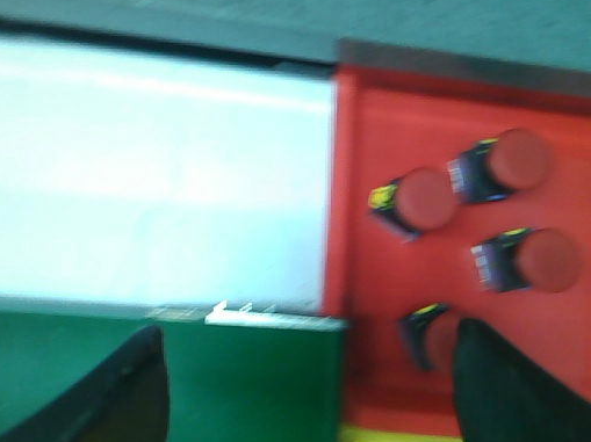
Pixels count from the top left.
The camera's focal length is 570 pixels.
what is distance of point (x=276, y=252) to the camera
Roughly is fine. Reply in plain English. Point (x=276, y=252) is at a depth of 15 inches.
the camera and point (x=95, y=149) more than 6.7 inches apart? Yes.
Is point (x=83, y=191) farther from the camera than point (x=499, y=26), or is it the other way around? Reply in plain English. Comparing point (x=83, y=191) with point (x=499, y=26), the object at greater depth is point (x=83, y=191).
